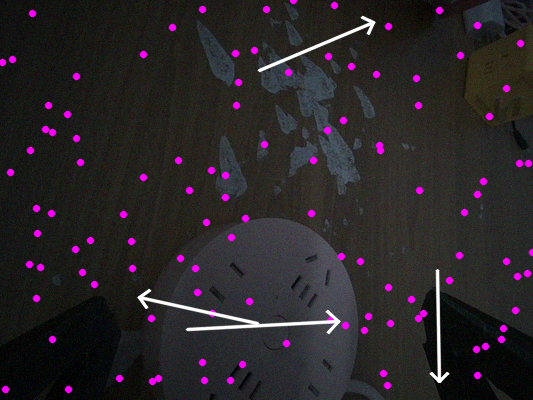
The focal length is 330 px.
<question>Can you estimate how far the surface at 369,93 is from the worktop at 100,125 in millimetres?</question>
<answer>Just about 191 millimetres.</answer>
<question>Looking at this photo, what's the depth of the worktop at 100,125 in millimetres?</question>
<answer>The depth is 142 millimetres.</answer>
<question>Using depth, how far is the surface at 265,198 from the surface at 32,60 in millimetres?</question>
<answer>approx 121 millimetres</answer>
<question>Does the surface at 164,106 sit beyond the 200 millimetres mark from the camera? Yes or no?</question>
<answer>No</answer>
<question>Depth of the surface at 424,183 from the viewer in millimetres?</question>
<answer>Estimated at 270 millimetres.</answer>
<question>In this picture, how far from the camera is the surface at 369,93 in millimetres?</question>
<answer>About 248 millimetres.</answer>
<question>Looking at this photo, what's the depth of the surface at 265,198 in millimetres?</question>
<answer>About 182 millimetres from the camera.</answer>
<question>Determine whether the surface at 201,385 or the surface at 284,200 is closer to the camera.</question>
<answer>The closer one is the surface at 201,385.</answer>
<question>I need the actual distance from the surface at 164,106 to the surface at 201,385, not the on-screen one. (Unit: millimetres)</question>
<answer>Around 124 millimetres.</answer>
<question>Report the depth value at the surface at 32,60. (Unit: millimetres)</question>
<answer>It's about 132 millimetres away.</answer>
